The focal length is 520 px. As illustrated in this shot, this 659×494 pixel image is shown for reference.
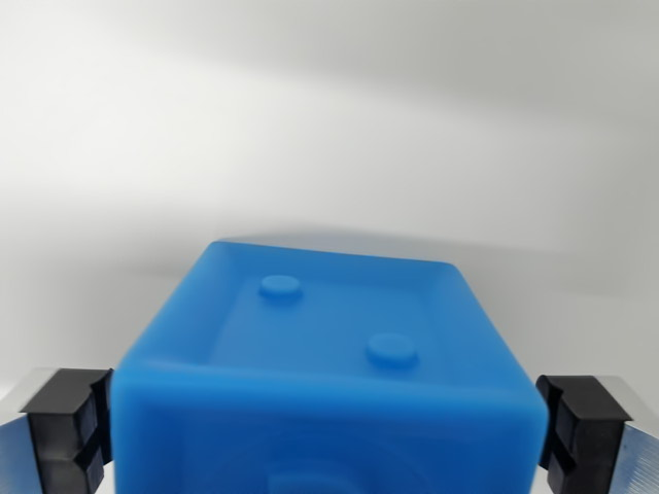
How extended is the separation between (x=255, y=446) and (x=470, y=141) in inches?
2.82

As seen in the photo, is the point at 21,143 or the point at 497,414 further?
the point at 21,143

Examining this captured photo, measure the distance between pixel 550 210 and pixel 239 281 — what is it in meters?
0.066

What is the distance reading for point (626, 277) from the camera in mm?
114

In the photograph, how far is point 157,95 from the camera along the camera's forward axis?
0.341ft

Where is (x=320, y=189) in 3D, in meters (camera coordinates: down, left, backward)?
(-0.012, 0.004, -0.109)

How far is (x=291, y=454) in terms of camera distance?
69 millimetres

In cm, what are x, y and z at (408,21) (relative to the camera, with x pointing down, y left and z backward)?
(-4.3, -1.3, -10.0)

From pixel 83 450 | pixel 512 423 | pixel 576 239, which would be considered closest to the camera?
pixel 512 423

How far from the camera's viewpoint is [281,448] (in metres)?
0.068

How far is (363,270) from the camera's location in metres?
0.105

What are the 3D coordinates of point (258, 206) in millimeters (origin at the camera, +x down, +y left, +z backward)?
(-9, 17, -110)

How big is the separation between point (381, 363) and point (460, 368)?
1.1cm

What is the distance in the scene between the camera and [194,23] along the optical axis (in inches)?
3.95

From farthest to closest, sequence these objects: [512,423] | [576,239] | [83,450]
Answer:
[576,239]
[83,450]
[512,423]

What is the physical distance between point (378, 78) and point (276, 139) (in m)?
0.024

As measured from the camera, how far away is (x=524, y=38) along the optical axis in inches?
3.96

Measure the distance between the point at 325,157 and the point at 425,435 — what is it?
2.37 inches

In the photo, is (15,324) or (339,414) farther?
(15,324)

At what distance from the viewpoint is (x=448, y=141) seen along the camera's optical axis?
10.6cm

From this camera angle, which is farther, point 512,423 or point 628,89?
point 628,89

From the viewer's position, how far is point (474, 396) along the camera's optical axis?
0.221 ft
